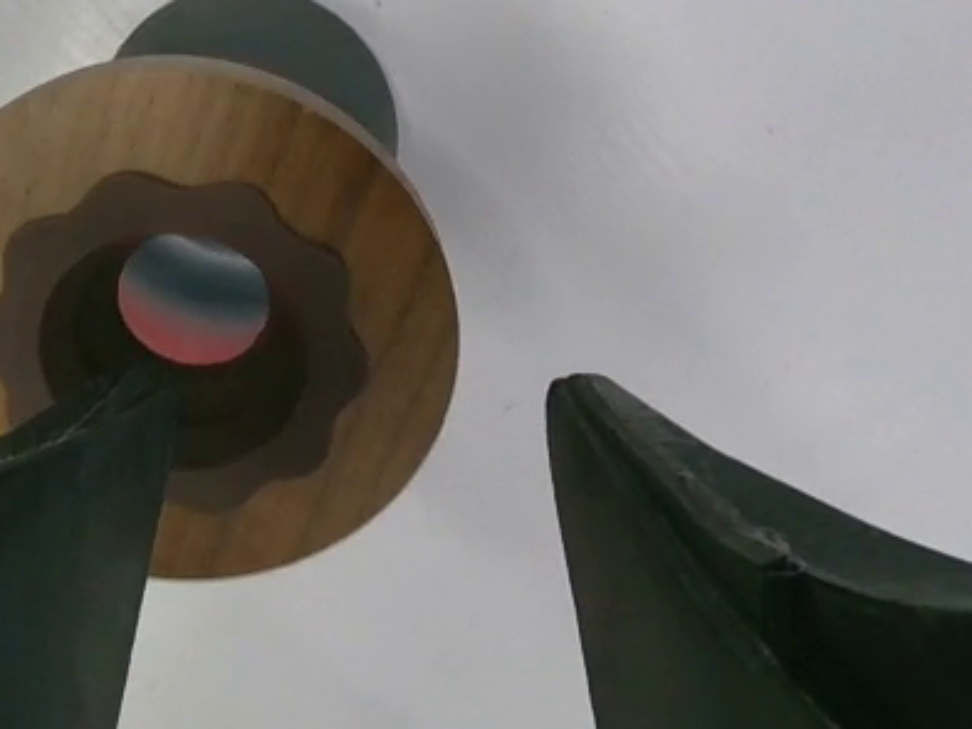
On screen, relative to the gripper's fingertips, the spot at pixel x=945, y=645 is lower.
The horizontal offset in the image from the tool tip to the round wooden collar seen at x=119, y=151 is 39 millimetres to the left.
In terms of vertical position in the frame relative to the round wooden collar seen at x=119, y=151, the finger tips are further down.
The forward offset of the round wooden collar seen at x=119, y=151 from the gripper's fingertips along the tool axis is 31 millimetres.
